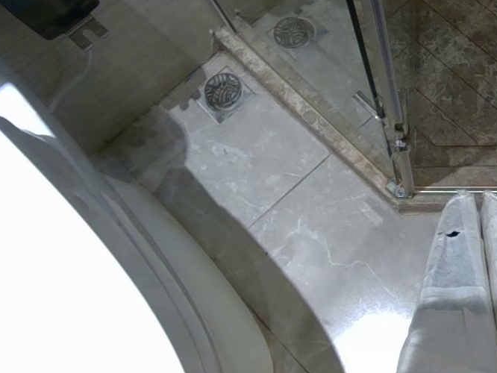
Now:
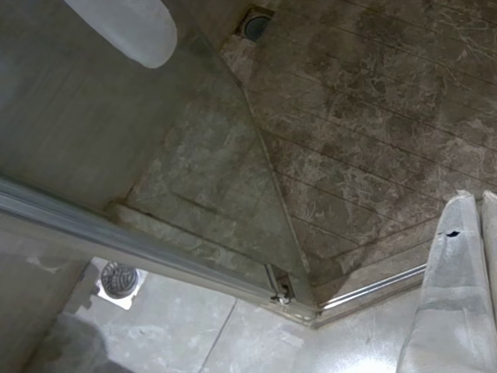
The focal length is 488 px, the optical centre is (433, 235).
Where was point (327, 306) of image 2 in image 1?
[424, 191]
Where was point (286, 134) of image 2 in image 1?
[440, 8]
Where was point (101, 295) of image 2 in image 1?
[199, 102]
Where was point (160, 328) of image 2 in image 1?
[245, 154]
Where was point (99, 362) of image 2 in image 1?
[175, 166]
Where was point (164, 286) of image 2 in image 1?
[263, 114]
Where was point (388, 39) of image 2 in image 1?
out of view
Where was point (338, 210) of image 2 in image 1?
[466, 101]
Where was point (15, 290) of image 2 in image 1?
[127, 55]
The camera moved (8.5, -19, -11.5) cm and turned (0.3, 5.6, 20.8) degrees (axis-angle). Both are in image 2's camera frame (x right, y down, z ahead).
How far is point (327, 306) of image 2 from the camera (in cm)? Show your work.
In image 1: (424, 191)
Lens distortion: small
Without the rotation = (424, 191) rotated by (-0.3, -5.6, -20.8) degrees = (362, 208)
Disparity in y = 208 - 306 = -98 px
Pixels from centre = 208 - 235 = -27 px
Depth = (focal length * move down - pixels from centre * move ahead) / disparity = (488 * (-19) - (-27) * (-11.5)) / (-98) = (-9272 - 310.5) / (-98) = -9582.5 / (-98) = 97.8 cm
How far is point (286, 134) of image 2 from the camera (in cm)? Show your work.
In image 1: (440, 8)
Lens distortion: small
Without the rotation = (440, 8) rotated by (-0.3, -5.6, -20.8) degrees = (312, 29)
Disparity in y = 29 - 134 = -105 px
Pixels from centre = 29 - 235 = -206 px
Depth = (focal length * move down - pixels from centre * move ahead) / disparity = (488 * (-19) - (-206) * (-11.5)) / (-105) = (-9272 - 2369) / (-105) = -11641 / (-105) = 110.9 cm
